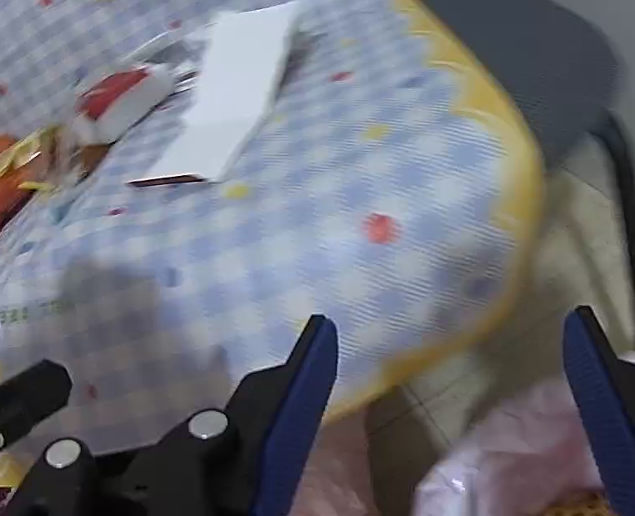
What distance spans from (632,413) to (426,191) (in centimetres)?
19.0

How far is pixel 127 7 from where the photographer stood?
1.634 feet

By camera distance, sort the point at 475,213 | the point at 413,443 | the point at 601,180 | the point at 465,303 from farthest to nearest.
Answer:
the point at 601,180 > the point at 413,443 > the point at 465,303 > the point at 475,213

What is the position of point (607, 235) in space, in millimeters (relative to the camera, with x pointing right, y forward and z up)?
(450, 711, 29)

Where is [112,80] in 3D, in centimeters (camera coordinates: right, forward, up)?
(-22.0, 47.7, 17.0)

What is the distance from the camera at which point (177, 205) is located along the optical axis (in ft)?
1.04

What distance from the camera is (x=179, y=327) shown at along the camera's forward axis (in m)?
0.28

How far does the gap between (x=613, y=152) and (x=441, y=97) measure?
112 mm

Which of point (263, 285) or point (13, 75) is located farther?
point (13, 75)

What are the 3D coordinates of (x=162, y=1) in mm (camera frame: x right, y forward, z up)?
(-185, 500, 270)

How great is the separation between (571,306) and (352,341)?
52.8 centimetres

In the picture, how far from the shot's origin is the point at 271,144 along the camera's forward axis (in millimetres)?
330

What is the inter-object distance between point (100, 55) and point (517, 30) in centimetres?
45.1

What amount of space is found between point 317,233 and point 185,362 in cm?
10.7

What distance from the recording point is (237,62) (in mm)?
403

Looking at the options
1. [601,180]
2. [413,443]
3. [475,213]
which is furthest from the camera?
[601,180]

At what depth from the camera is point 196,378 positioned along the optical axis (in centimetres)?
28.3

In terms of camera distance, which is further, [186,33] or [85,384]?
[186,33]

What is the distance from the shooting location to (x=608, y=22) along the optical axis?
20.70 inches

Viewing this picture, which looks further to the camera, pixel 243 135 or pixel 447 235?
pixel 243 135

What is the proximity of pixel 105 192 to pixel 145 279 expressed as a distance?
10.6cm

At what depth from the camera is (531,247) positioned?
28.5 cm

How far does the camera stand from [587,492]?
15.40 inches
